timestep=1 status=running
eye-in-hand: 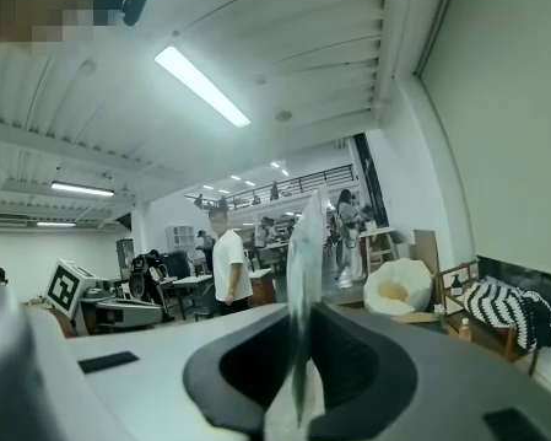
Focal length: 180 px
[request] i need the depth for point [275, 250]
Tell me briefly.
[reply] Looks like 4.49 m.
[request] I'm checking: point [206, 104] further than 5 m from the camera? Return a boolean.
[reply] False
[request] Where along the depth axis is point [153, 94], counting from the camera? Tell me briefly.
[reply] The camera is 1.61 m from point [153, 94].
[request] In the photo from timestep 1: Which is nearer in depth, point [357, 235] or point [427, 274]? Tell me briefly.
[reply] Point [427, 274], it seems.
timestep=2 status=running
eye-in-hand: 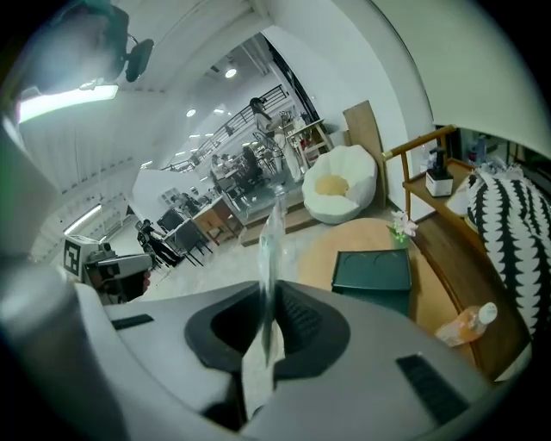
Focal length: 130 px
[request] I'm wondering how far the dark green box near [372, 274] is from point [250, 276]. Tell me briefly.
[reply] approx 1.34 m
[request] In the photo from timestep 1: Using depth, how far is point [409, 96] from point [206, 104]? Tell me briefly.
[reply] approx 2.23 m
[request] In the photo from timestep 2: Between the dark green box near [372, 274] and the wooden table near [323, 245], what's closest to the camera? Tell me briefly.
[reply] The dark green box sits closer.
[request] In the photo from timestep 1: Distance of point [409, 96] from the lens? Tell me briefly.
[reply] The depth is 1.29 m.
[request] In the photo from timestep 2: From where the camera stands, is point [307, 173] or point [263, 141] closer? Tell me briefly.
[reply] That would be point [307, 173].
